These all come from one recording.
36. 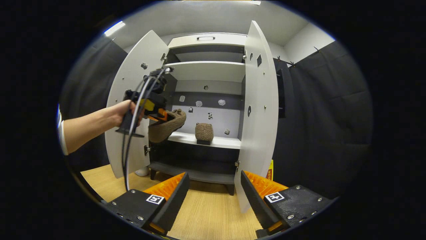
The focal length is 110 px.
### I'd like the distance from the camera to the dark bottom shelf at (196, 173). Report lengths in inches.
18.1 inches

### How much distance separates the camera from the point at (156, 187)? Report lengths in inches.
3.4 inches

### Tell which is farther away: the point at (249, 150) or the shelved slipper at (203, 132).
the shelved slipper at (203, 132)

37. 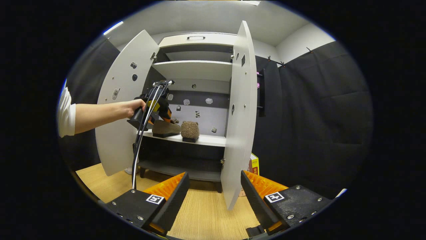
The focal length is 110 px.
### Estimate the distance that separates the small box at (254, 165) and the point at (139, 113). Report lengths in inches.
20.1 inches

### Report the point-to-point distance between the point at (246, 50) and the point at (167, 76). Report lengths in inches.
24.5 inches

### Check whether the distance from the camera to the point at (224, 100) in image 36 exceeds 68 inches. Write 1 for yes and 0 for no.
0

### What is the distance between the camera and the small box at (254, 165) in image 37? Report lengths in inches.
16.7 inches

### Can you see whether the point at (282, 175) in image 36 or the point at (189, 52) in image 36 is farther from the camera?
the point at (282, 175) in image 36

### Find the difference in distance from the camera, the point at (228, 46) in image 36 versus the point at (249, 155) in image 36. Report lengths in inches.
6.8 inches

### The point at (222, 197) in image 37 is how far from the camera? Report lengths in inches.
15.8 inches

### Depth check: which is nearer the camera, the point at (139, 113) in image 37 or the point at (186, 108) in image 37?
the point at (139, 113) in image 37

